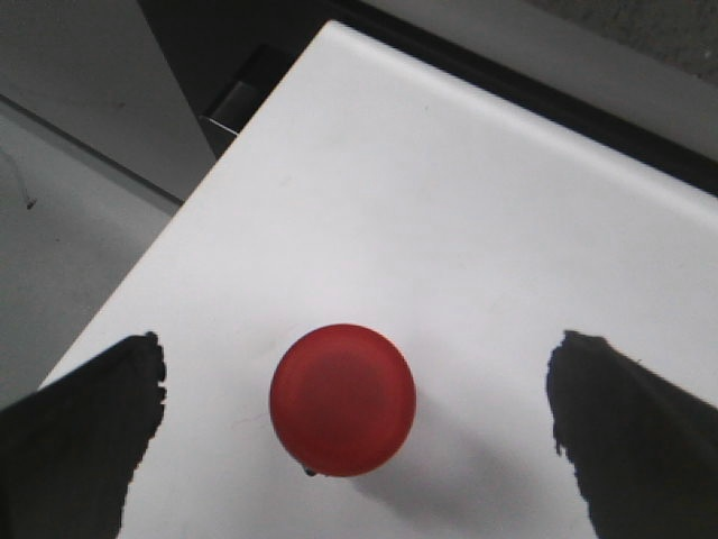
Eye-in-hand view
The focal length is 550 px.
- depth of the red button: 5.7 inches
- the red button aperture needed: 1.5 inches
